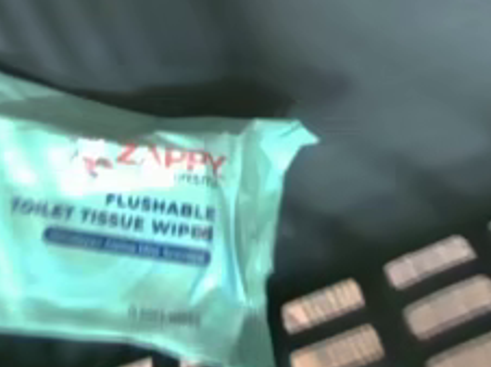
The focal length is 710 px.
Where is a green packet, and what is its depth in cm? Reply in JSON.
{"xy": [79, 218], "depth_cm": 20.9}
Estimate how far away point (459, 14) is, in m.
0.226
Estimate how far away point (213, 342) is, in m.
0.204
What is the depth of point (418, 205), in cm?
23.8
